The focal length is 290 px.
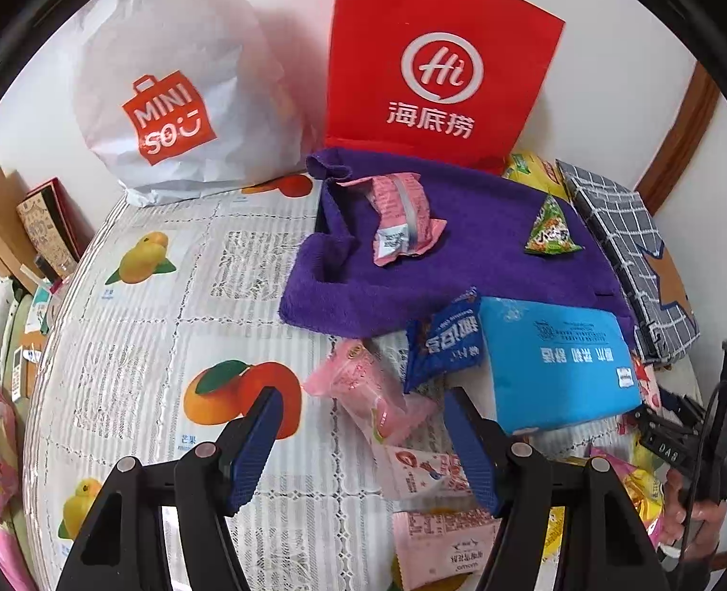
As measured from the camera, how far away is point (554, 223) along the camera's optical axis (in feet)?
0.876

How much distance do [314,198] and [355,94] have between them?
0.124 meters

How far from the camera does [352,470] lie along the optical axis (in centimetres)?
15.4

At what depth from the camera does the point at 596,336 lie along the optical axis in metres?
0.162

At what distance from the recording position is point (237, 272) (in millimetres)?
231

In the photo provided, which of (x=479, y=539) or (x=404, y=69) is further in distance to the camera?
(x=404, y=69)

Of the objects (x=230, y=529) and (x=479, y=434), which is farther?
(x=230, y=529)

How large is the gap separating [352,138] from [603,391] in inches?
13.20

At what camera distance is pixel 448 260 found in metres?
0.263

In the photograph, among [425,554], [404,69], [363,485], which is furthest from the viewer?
[404,69]

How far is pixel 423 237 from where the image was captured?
0.788ft

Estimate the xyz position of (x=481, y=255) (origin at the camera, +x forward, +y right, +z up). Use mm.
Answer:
(275, 117, 41)

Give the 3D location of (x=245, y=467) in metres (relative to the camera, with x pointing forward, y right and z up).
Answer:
(0.069, -0.034, -0.049)

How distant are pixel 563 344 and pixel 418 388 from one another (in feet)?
0.339

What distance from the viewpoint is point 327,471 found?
0.152m

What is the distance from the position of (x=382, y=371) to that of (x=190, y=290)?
0.552 feet

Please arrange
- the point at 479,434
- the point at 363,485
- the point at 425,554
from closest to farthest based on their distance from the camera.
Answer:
the point at 479,434 → the point at 425,554 → the point at 363,485

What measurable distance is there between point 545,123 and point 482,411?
1.553ft

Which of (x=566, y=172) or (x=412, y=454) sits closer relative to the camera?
(x=412, y=454)

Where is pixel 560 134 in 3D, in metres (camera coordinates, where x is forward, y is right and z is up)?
(0.364, 0.336, 0.286)

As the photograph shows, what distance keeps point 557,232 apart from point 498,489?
0.298 m

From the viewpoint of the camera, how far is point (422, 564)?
0.358 ft

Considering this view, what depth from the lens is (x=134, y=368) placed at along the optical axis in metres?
0.167
